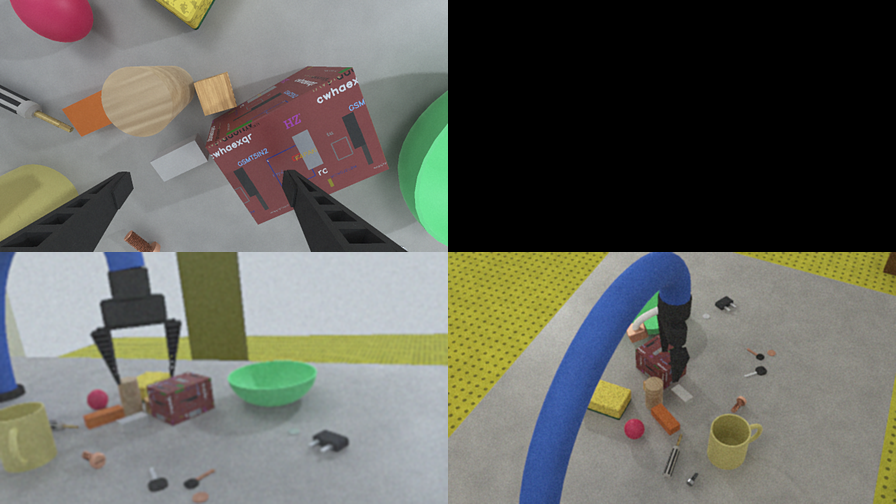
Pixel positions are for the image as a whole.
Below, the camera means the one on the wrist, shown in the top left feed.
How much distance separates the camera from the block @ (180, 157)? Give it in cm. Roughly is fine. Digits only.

17

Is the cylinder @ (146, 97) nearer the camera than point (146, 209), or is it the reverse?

cylinder @ (146, 97)

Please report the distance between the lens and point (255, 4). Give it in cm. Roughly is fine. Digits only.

14

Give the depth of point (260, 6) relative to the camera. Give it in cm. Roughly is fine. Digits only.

14

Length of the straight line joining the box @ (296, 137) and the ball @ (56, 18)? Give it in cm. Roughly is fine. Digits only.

17

